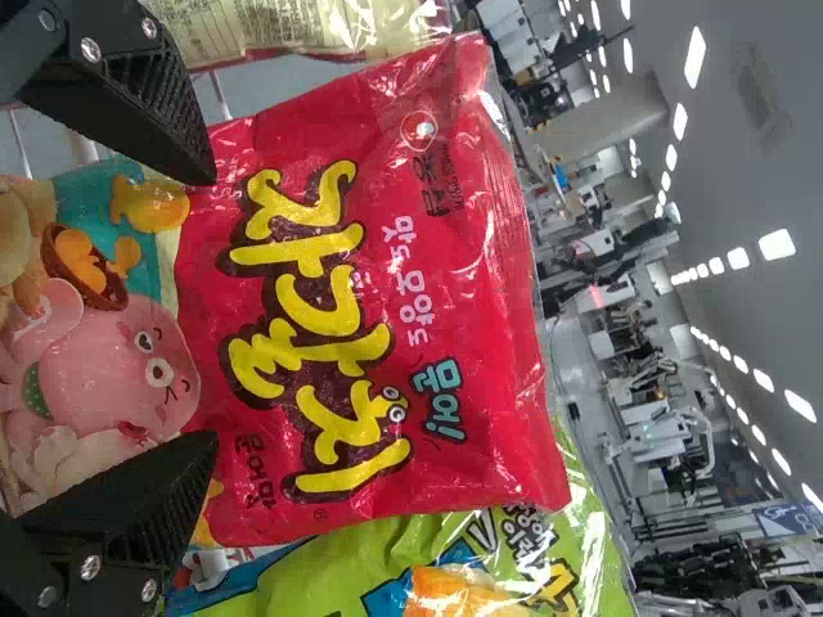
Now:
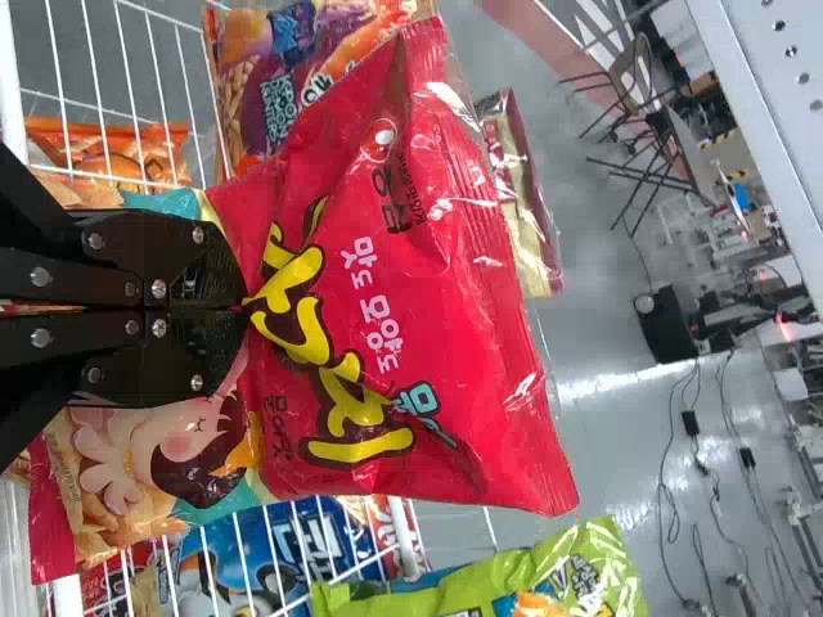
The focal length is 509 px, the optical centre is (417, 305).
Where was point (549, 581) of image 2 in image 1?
[465, 540]
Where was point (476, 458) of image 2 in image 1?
moved
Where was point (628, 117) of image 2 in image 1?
hidden
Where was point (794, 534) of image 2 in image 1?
[609, 472]
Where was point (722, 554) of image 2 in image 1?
hidden
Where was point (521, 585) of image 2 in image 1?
[416, 555]
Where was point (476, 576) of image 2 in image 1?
[329, 555]
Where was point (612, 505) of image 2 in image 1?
hidden
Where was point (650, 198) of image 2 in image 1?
hidden
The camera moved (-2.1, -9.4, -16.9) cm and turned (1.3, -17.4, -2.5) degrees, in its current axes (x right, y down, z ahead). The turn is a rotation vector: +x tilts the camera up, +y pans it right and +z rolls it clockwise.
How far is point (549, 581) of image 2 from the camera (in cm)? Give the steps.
Same point in image 1: (465, 540)
Lens distortion: small
Corrected for the turn = (465, 540) rotated by (-1.3, 17.4, 2.5) degrees = (620, 579)
Shift in x = 620 - 549 = 71 px
Pixels from centre = 620 - 417 = 203 px
Depth = (focal length * move right - pixels from centre * move ahead) / shift = (509 * (-2.1) - 203 * (-16.9)) / 71 = (-1068.9 - (-3430.7)) / 71 = 2361.8 / 71 = 33.3 cm
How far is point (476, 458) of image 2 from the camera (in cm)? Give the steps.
Same point in image 1: it moved, so can't triangulate
Depth by eye ≈ 15.1 cm
